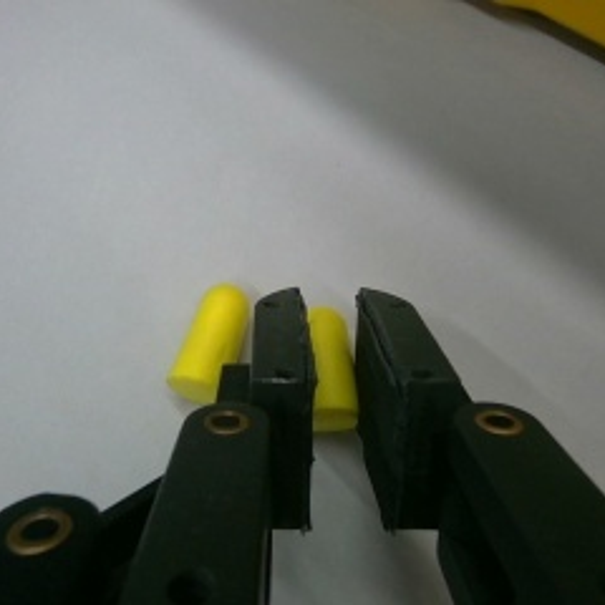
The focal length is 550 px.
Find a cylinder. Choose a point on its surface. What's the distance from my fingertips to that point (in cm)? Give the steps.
Where the fingertips would meet: pixel (324, 334), depth: about 11.2 cm
Cylinder: pixel (210, 349), depth: about 9.0 cm
Forward = object depth - fingertip depth = 9.0 - 11.2 = -2.2 cm
Right of the fingertips: about -2.0 cm
Down from the fingertips: about 0.1 cm
Straight-line distance = sqrt(forward^2 + right^2 + down^2) = sqrt((-2.2)^2 + (-2.0)^2 + 0.1^2) = 3.0 cm
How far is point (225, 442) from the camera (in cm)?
6.4
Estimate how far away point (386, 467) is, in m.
0.08
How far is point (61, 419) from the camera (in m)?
0.11
